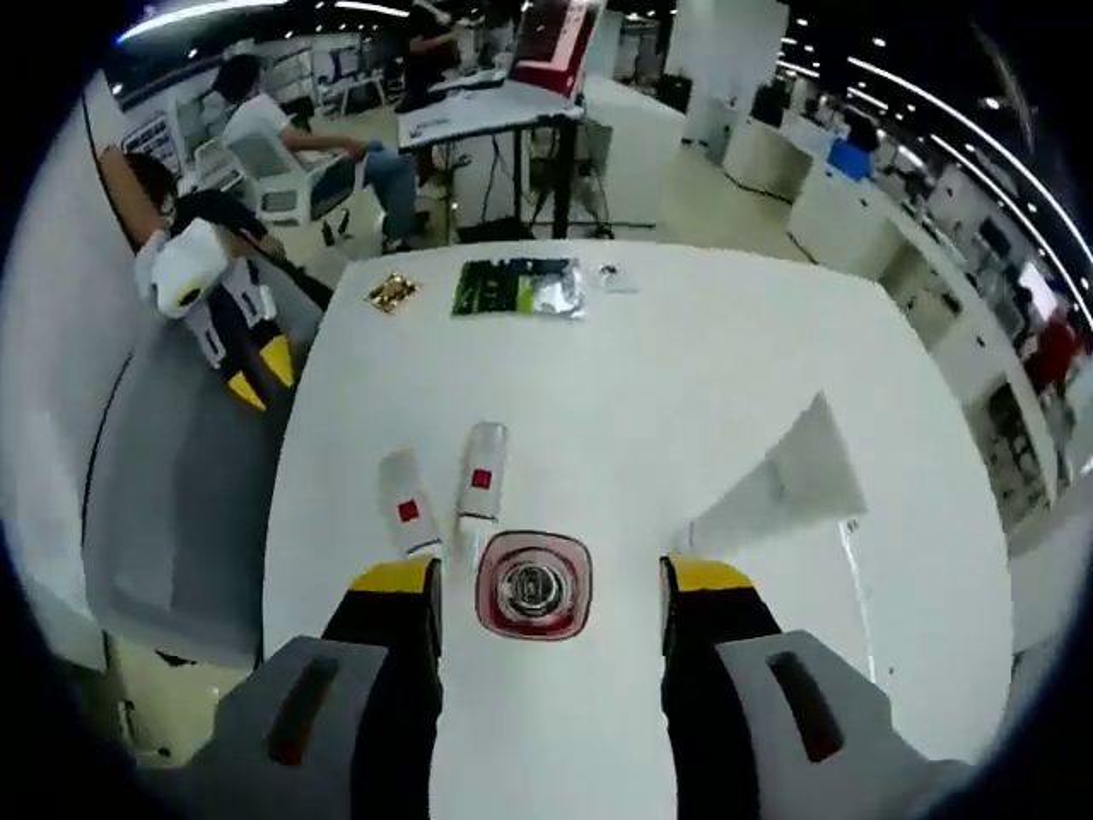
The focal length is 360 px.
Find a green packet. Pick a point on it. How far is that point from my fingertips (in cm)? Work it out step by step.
Where the fingertips would meet: pixel (579, 550), depth: about 12.8 cm
Green packet: pixel (496, 286), depth: about 43.5 cm
Ahead = object depth - fingertip depth = 43.5 - 12.8 = 30.7 cm
Right of the fingertips: about -7.9 cm
Down from the fingertips: about -20.3 cm
Straight-line distance = sqrt(ahead^2 + right^2 + down^2) = sqrt(30.7^2 + (-7.9)^2 + (-20.3)^2) = 37.6 cm
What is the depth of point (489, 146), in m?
1.385
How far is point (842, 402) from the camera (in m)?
0.366
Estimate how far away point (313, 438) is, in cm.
30.9
